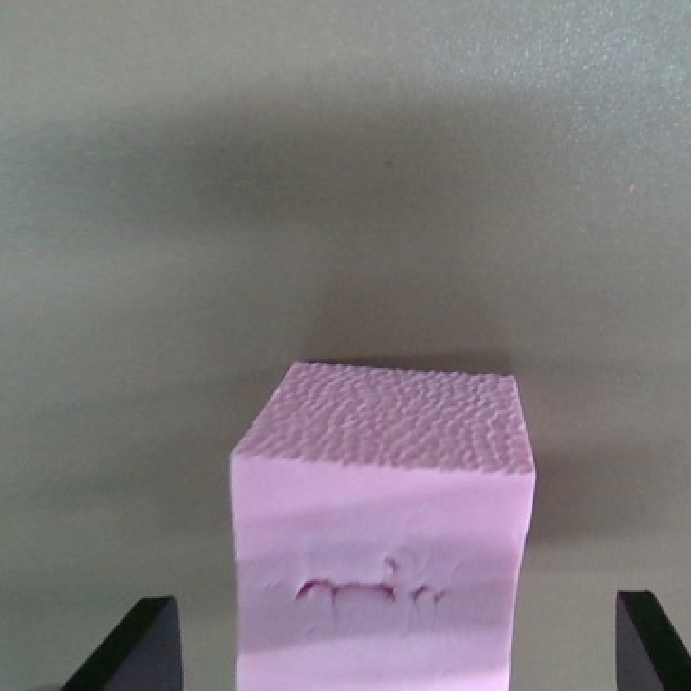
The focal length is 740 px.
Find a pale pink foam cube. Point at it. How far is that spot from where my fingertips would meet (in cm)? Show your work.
Where the fingertips would meet: pixel (398, 606), depth ≈ 16.4 cm
Pale pink foam cube: pixel (386, 483), depth ≈ 14.4 cm
Forward = object depth − fingertip depth = 14.4 − 16.4 = -2.0 cm
Right of the fingertips ≈ -0.1 cm
Down from the fingertips ≈ -3.1 cm
Straight-line distance = √(forward² + right² + down²) = √((-2.0)² + (-0.1)² + (-3.1)²) = 3.7 cm
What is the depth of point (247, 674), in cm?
15.7
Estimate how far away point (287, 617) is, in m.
0.153
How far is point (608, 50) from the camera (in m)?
0.175
